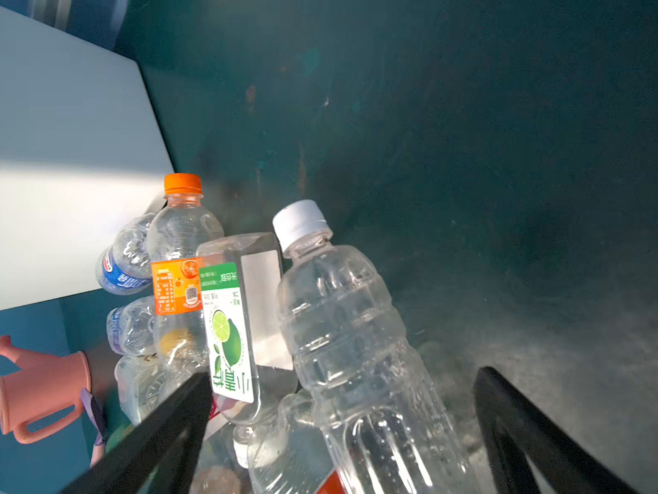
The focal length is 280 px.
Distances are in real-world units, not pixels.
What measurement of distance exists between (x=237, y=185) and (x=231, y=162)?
22 millimetres

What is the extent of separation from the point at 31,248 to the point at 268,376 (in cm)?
28.6

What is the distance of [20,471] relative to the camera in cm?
60.2

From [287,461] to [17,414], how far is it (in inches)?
25.67

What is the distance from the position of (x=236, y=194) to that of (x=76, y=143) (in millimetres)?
154

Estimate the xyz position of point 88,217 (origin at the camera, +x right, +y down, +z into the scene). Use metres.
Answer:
(-0.249, -0.030, 0.289)

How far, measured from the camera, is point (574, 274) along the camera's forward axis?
119 millimetres

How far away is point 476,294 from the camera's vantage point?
14.3 cm

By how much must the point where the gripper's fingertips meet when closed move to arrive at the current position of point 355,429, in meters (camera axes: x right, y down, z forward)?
(0.011, 0.032, 0.031)

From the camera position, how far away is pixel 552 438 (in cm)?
6.5

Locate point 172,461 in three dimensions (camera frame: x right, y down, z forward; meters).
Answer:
(-0.046, 0.059, 0.086)

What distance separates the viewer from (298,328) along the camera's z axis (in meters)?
0.144

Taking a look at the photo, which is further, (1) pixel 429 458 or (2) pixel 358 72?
(2) pixel 358 72

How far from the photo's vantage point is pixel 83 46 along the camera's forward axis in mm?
306

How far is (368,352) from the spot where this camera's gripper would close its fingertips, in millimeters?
39

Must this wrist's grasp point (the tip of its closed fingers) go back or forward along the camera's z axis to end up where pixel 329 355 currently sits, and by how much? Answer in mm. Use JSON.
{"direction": "forward", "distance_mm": 38}

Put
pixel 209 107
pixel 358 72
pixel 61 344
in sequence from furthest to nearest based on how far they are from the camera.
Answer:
pixel 61 344
pixel 209 107
pixel 358 72

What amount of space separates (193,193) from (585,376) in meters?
0.284

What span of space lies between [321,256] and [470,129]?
98 millimetres

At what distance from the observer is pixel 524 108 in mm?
123

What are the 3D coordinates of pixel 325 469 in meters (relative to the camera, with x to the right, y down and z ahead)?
(-0.001, 0.115, 0.162)

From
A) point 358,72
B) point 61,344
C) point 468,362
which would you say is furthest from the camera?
point 61,344

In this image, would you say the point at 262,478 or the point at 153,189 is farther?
the point at 153,189

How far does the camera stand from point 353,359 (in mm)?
132

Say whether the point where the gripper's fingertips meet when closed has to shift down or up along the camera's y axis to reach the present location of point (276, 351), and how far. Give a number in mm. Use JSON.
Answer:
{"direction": "down", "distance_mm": 28}

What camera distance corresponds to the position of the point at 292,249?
16.2cm

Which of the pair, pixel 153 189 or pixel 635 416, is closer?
pixel 635 416
